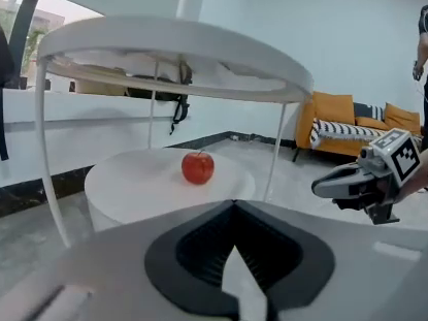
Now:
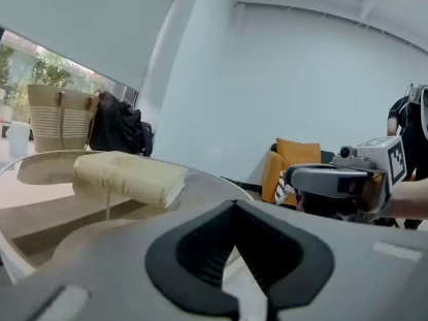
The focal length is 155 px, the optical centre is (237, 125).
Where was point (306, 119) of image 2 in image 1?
[336, 71]
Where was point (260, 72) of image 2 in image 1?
[284, 27]
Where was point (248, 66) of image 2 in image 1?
[271, 23]
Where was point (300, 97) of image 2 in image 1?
[328, 49]
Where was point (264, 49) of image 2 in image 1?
[286, 4]
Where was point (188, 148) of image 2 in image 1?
[220, 103]
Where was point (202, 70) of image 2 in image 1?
[226, 27]
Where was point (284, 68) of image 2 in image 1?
[308, 21]
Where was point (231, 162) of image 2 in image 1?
[262, 119]
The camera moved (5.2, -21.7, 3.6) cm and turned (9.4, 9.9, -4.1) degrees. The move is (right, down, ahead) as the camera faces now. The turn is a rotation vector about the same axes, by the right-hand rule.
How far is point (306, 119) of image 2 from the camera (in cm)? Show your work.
Same point in image 1: (336, 71)
Lens distortion: too large to triangulate
Depth ≈ 197.3 cm
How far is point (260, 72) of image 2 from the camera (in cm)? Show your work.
Same point in image 1: (284, 27)
Lens distortion: too large to triangulate
Depth ≈ 210.5 cm
